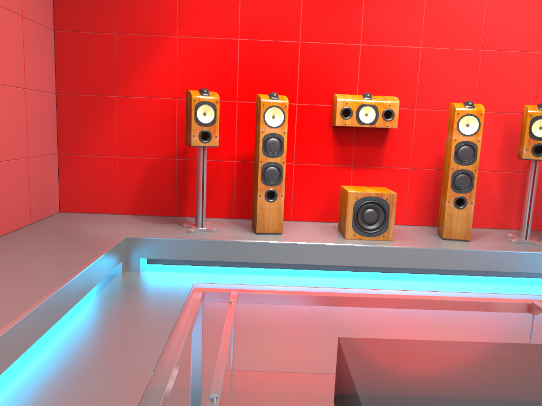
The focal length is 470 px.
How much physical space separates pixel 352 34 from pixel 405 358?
352cm

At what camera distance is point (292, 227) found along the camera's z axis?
12.6 ft

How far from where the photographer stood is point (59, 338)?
7.42 feet

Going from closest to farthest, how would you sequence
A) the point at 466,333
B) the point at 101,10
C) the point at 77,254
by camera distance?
the point at 466,333, the point at 77,254, the point at 101,10

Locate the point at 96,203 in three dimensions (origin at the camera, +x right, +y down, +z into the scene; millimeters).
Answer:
(-1505, 7, 4038)

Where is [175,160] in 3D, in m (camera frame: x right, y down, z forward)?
(-0.81, -0.36, 3.98)

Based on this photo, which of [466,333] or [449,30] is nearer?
[466,333]

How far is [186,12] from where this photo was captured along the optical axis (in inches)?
149

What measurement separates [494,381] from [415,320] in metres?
0.22

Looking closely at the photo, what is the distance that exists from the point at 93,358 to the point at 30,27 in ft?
8.48

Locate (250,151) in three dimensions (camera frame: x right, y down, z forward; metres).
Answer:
(-0.17, -0.44, 3.98)

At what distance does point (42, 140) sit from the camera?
12.1 feet

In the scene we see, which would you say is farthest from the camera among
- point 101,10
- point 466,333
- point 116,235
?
point 101,10

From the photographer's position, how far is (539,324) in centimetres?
91

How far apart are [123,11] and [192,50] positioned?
0.63m

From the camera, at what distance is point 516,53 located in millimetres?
3876

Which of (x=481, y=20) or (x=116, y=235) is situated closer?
(x=116, y=235)

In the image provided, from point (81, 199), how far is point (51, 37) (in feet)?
4.38

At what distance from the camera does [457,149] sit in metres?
3.48

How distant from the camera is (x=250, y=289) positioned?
104 centimetres

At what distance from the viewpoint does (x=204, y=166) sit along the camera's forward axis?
3490 millimetres

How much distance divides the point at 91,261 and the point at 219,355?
214cm

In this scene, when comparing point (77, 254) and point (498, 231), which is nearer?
point (77, 254)
